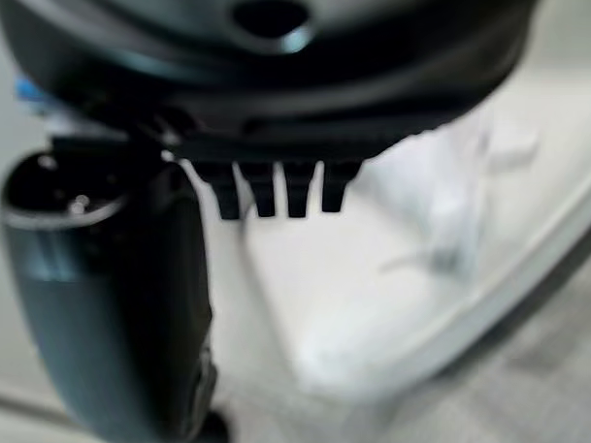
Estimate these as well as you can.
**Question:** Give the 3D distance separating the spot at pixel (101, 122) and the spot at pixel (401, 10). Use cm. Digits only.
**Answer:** 5.9

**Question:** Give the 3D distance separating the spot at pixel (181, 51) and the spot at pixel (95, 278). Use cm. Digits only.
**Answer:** 4.6

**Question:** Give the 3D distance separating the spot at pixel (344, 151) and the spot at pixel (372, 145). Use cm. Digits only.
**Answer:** 0.7

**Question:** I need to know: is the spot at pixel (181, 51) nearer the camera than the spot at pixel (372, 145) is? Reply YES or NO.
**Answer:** YES

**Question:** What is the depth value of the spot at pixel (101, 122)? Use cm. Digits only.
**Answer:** 6.1

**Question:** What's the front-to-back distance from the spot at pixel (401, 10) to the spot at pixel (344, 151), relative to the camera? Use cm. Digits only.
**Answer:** 3.1

